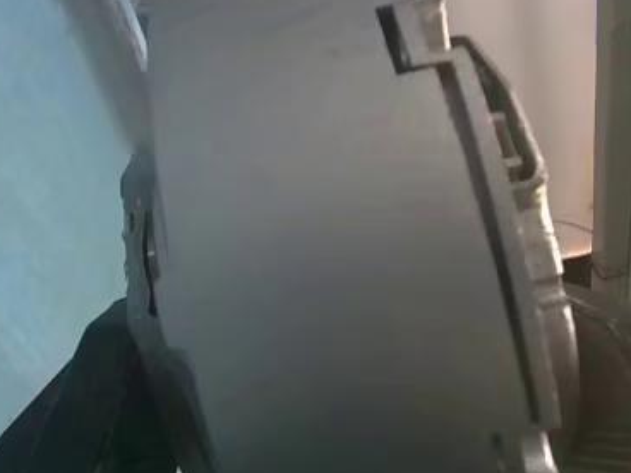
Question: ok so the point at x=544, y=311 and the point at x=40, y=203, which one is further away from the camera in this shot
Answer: point at x=40, y=203

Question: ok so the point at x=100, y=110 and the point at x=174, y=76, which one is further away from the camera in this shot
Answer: point at x=100, y=110

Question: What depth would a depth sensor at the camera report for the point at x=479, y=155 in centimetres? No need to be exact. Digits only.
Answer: 7

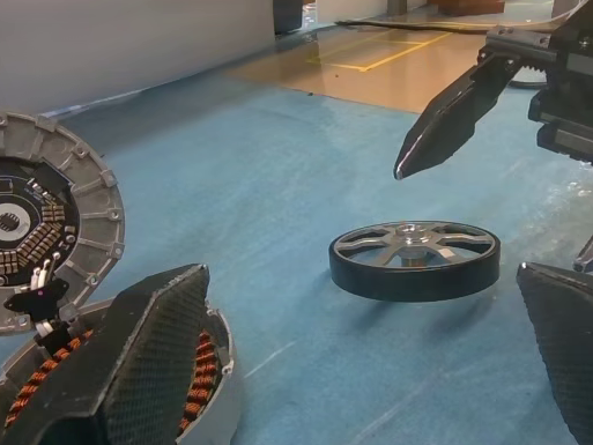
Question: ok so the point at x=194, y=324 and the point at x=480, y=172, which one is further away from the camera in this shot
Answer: point at x=480, y=172

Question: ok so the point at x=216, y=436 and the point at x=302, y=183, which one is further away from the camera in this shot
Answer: point at x=302, y=183

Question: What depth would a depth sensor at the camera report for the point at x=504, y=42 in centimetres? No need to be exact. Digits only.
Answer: 19

